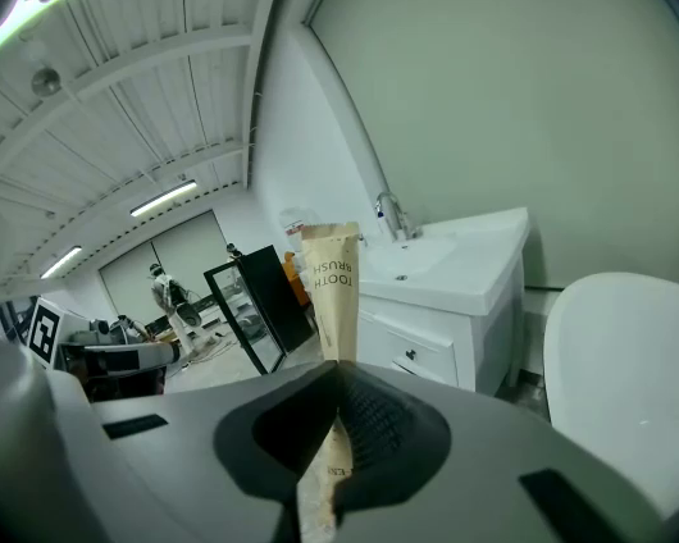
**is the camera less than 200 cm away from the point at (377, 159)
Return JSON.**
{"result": true}

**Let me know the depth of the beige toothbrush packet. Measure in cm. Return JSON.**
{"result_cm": 12.7}

